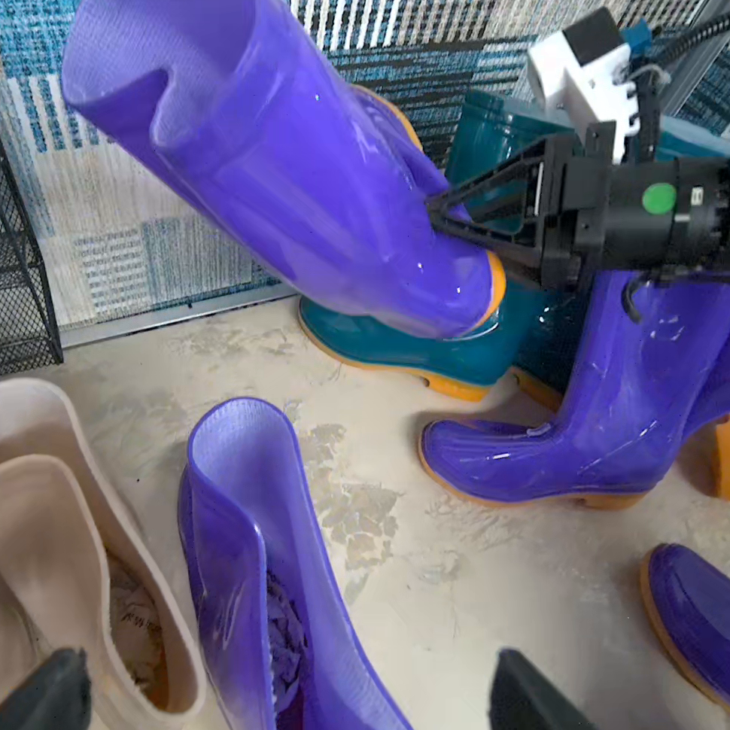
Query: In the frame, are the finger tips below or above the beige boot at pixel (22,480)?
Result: Below
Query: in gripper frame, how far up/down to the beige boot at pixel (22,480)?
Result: Down by 4.2 centimeters
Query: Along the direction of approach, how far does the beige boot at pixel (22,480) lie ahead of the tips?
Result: 11.4 centimeters
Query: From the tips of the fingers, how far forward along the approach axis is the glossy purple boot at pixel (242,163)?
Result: 17.5 centimeters
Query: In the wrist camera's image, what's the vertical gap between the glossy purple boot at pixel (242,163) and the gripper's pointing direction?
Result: Up by 7.1 centimeters
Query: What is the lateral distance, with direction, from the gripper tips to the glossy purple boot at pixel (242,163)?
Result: Left by 2.1 centimeters
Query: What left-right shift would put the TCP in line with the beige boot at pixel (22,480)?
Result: Left by 11.5 centimeters
